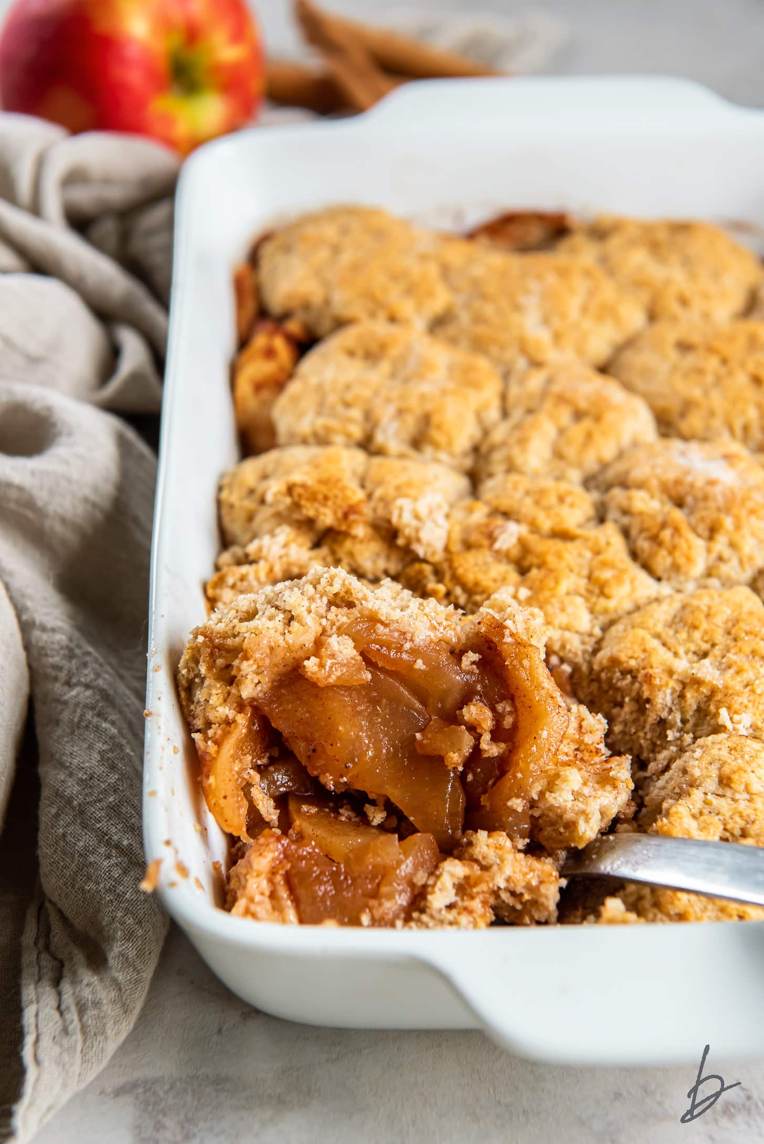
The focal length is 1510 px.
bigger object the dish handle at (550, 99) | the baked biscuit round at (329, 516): The dish handle.
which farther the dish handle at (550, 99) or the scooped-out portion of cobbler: The dish handle.
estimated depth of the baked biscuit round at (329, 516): 386 mm.
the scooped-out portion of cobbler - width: 99 mm.
